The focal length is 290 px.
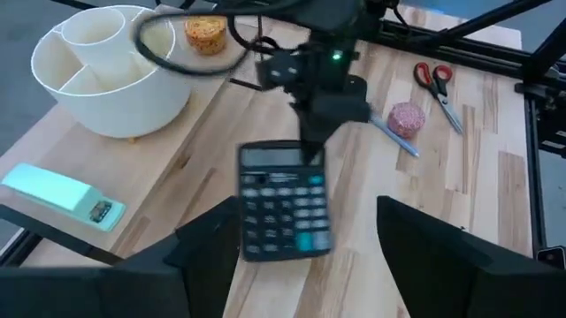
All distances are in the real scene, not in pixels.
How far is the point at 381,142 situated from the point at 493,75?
0.381 m

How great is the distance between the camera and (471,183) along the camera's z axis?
517 millimetres

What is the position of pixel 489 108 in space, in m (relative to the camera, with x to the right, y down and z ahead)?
(0.450, -0.118, 0.623)

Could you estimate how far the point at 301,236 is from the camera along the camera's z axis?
330mm

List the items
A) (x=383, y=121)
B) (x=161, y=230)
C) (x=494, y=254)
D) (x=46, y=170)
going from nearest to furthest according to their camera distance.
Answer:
(x=494, y=254)
(x=46, y=170)
(x=161, y=230)
(x=383, y=121)

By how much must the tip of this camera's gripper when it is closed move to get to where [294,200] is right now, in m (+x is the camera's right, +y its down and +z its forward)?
(0.001, 0.027, 0.228)

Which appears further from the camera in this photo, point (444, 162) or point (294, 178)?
point (444, 162)

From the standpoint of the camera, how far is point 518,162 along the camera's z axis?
0.548 meters

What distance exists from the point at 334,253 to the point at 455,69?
55.5 centimetres

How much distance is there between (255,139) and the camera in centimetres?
55.1

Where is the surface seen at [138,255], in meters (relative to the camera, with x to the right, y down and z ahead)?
(-0.032, 0.021, 0.063)

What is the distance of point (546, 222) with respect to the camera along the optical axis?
0.483 m

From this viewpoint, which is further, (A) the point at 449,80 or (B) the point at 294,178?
(A) the point at 449,80

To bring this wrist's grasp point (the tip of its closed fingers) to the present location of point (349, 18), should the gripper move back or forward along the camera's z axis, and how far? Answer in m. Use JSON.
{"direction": "forward", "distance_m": 0.158}

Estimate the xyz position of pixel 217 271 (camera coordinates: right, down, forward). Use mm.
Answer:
(-19, 30, 78)

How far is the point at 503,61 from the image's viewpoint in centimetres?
67.3

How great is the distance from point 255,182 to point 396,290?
0.267m

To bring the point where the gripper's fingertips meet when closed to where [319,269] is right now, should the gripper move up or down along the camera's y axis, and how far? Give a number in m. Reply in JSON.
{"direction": "down", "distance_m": 0.143}

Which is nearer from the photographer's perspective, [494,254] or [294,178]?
[494,254]

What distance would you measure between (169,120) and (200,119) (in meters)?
0.040

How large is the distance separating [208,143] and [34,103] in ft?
5.733

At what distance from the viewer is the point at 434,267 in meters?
0.071

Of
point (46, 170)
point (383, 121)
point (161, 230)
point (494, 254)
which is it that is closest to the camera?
point (494, 254)

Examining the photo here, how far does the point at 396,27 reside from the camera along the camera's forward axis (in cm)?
70.5

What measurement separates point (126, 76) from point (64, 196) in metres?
0.141

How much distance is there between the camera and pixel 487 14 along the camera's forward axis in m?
0.588

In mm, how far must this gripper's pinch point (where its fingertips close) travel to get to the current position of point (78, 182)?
263
